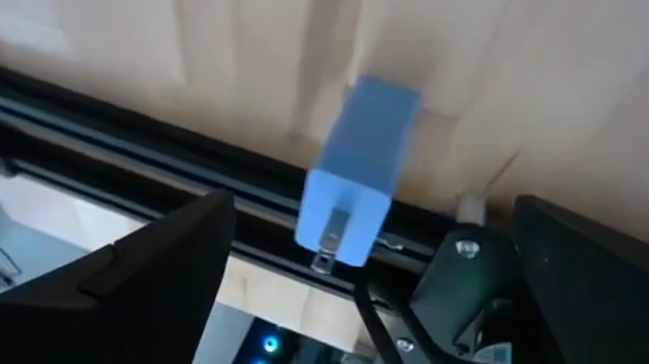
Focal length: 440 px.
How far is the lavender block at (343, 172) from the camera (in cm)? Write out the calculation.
Actual size: about 2.7 cm
Edges: (315, 163), (394, 190)
Size in the image = sqrt((394 - 315)^2 + (190 - 163)^2) = 83 px
Depth = focal length * actual size / size in the image = 440 * 2.7 / 83 = 14.3 cm
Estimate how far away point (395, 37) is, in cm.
16.4
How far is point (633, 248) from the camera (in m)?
0.07
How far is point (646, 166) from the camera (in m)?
0.17
